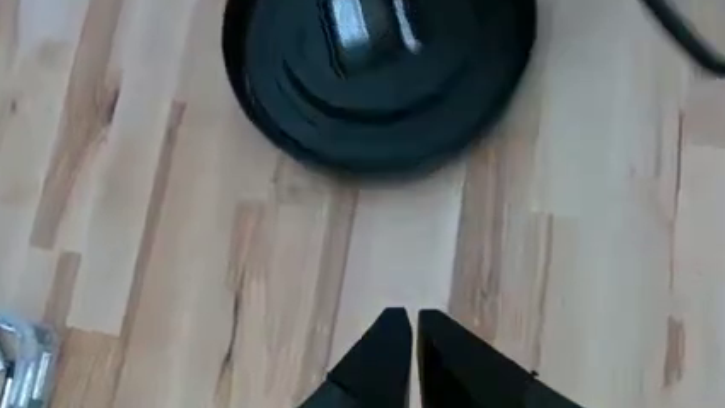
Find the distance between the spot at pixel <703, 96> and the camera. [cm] 37.2cm.
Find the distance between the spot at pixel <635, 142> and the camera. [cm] 37.2cm.
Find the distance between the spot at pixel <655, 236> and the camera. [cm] 35.6cm.
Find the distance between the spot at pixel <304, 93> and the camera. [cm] 38.8cm.
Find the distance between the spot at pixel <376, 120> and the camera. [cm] 37.7cm.
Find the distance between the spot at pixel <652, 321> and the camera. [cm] 34.3cm.
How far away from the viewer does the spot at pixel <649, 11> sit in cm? 39.0cm.
